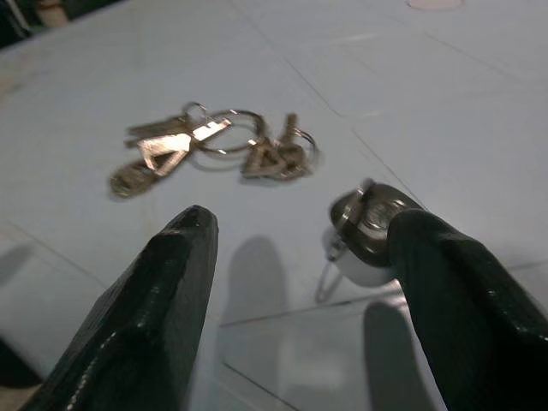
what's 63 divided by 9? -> it's 7
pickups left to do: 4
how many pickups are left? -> 4 pickups
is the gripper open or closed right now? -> it's open, with a clear gap between the two fingers.
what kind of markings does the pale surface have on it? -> it has thin dark straight lines running across it.
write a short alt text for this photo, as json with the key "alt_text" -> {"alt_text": "a gripper with two dark fingers above a pale surface with metal keys and rings on it"}
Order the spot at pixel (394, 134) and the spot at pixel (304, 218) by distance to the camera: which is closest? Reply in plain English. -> Looks like the spot at pixel (304, 218).
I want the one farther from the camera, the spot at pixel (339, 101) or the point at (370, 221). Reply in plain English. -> I'd go with the spot at pixel (339, 101).
